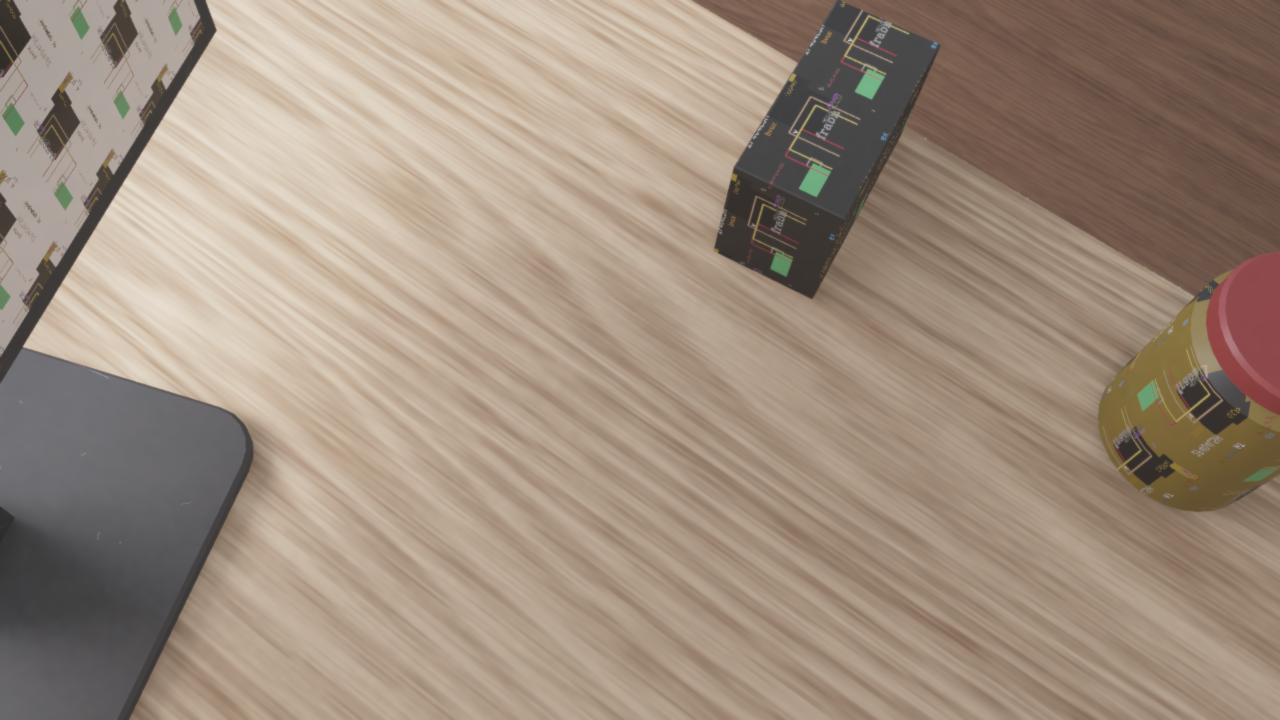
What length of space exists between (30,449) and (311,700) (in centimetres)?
18.8

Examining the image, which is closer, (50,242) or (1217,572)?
(50,242)

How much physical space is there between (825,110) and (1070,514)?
0.245 meters

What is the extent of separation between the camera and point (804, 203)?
576 mm

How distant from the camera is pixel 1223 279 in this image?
53.8cm

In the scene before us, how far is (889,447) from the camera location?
607mm

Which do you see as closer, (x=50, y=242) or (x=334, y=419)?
(x=50, y=242)

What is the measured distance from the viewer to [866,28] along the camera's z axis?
627 mm

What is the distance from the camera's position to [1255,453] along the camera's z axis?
528 millimetres

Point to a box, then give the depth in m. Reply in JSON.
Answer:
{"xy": [822, 147], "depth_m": 0.589}

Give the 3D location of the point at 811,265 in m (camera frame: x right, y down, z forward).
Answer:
(0.092, -0.050, 0.616)

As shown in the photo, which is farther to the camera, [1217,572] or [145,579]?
[1217,572]

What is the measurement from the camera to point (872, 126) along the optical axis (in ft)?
1.959

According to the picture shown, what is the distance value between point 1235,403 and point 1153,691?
0.492ft

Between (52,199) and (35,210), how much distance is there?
0.44 inches

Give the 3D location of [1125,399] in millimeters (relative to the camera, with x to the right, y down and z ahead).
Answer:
(246, 20, 586)

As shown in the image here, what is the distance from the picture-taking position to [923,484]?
599 millimetres

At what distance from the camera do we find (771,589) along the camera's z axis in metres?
0.568
